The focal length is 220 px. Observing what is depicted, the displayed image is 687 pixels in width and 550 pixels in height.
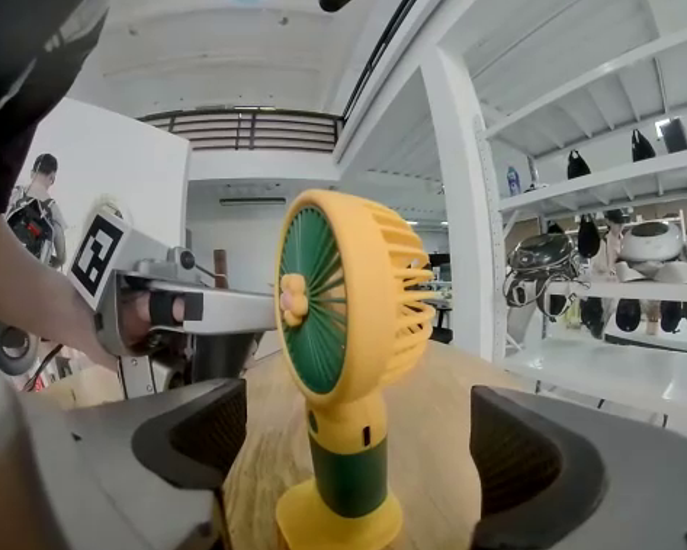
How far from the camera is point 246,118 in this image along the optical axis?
3.06 meters

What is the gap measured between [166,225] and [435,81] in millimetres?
2163

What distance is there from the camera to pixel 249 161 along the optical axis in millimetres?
3018

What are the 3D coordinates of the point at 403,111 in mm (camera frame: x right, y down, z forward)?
(563, -1601, 1839)

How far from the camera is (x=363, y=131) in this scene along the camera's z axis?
2.29m

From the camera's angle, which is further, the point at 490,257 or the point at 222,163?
the point at 222,163

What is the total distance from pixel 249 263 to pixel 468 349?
3943 mm

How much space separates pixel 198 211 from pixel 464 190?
4491 millimetres

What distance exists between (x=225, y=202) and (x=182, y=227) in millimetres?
2392

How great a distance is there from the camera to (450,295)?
228.2 centimetres

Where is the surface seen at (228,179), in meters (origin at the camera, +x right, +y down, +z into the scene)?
(-1.705, -1.426, 2.972)

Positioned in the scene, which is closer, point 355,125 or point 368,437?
point 368,437

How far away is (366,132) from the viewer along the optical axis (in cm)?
223.5

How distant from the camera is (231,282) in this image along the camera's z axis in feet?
13.01

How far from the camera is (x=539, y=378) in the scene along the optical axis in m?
0.76

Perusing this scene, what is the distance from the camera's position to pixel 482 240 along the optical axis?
100.9 cm

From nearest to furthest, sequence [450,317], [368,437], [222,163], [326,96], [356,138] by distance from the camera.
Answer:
[368,437]
[450,317]
[356,138]
[222,163]
[326,96]

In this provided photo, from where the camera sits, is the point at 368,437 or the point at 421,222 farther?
the point at 421,222

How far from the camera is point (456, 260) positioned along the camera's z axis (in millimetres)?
1140

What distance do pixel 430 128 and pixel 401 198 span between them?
2.21 m

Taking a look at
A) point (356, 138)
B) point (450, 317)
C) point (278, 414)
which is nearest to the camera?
point (278, 414)

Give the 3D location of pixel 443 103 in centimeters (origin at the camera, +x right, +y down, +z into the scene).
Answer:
(59.9, -105.2, 108.8)

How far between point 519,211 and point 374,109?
1805 mm
